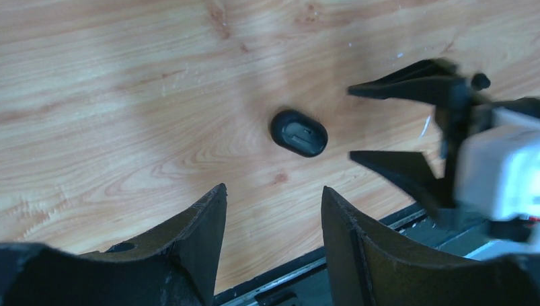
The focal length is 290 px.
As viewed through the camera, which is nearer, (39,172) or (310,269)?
(39,172)

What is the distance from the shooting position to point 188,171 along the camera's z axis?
289 millimetres

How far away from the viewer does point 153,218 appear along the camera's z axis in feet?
0.952

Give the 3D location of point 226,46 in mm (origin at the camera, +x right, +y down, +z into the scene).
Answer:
(-39, -97, 267)

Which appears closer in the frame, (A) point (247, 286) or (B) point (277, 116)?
(B) point (277, 116)

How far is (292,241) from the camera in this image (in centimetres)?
35.9

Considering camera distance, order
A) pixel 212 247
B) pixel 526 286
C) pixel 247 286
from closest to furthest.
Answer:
pixel 526 286 < pixel 212 247 < pixel 247 286

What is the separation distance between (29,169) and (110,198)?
65 millimetres

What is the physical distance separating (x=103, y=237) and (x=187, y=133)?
0.128m

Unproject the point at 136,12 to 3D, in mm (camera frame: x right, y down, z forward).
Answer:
(-108, -113, 236)

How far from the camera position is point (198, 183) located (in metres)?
0.296

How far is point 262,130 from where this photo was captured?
0.303m

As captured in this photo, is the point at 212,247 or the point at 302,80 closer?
the point at 212,247

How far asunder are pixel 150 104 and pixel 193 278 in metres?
0.211

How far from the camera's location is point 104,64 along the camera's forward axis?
239 millimetres

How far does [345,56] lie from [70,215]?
31.0 cm

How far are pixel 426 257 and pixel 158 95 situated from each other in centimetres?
24.8

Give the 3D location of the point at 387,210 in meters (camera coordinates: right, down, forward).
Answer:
(0.165, 0.080, 0.401)

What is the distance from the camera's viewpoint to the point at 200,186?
11.71 inches

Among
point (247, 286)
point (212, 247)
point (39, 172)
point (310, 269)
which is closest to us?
point (212, 247)

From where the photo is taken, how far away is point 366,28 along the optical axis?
31.0 centimetres

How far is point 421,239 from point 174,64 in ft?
1.409

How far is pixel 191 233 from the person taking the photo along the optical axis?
8.6 centimetres
